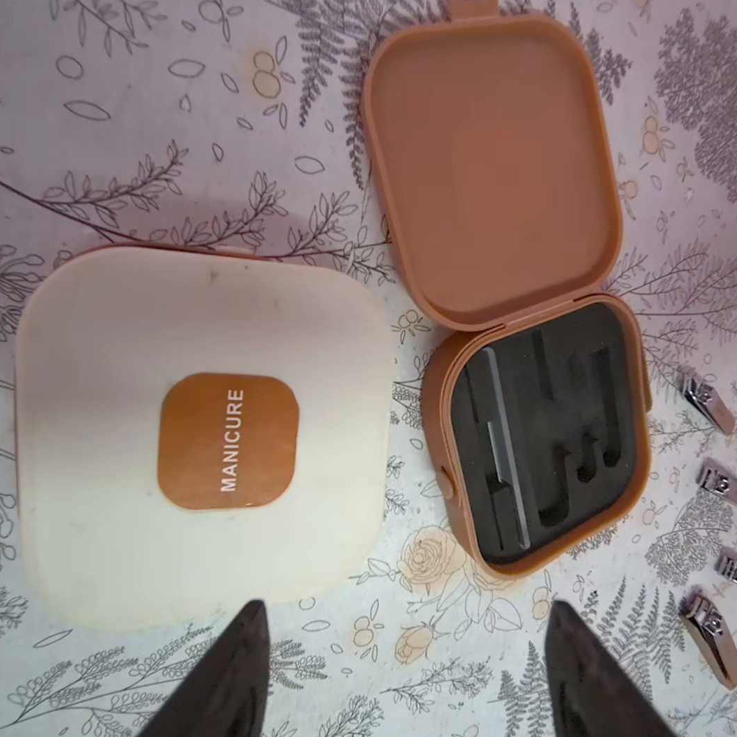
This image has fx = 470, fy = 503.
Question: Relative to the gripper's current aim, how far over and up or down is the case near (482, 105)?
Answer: Right 2.7 cm; up 8.5 cm

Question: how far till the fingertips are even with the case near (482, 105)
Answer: 14.6 cm

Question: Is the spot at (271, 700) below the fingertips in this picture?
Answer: Yes

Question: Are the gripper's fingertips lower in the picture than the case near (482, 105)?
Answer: Yes

